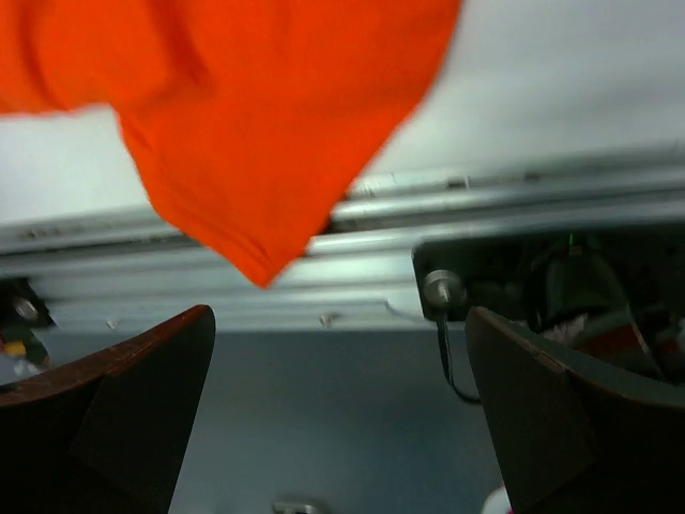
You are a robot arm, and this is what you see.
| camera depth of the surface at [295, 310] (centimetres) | 35.6 |
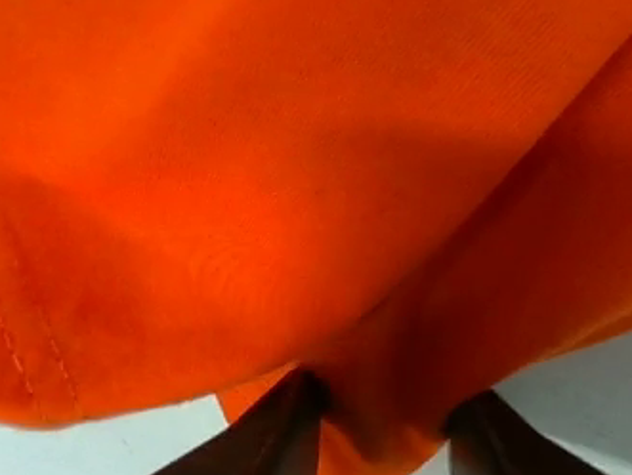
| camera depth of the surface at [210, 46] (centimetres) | 10.7 |
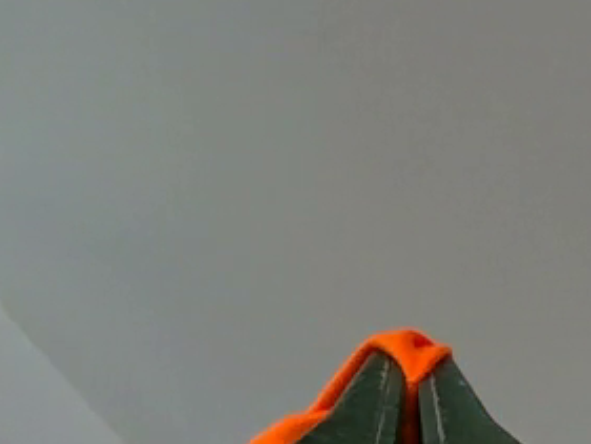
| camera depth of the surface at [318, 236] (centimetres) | 79.9 |
